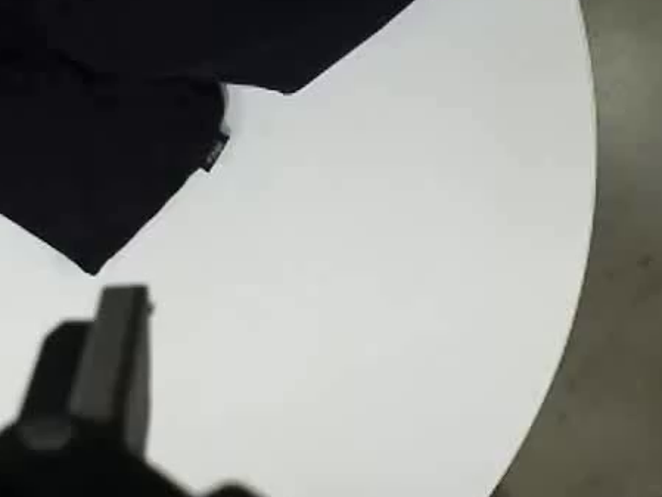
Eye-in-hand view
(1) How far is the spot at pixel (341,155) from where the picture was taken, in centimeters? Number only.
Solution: 61.0
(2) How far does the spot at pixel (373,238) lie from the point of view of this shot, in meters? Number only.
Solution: 0.642
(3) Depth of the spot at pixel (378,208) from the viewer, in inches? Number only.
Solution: 24.9
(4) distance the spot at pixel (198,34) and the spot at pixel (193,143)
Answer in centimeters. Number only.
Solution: 8.5
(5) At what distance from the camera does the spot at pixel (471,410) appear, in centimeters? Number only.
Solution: 72.6
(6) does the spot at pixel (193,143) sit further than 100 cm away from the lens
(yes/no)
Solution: No.
